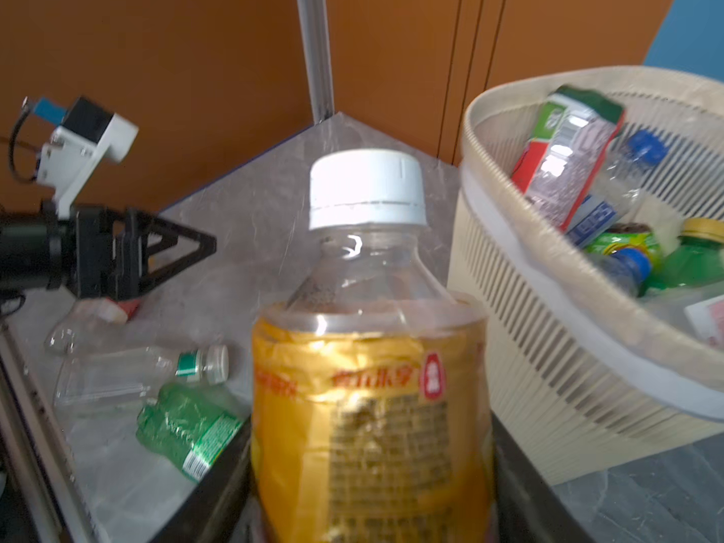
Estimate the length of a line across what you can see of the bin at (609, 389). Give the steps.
Physical span ~ 28.8 cm
Edge pixels: (659, 69), (659, 451)
Span in pixels = 451 - 69 = 382 px
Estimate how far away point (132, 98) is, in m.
0.576
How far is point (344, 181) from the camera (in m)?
0.080
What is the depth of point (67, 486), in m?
0.359
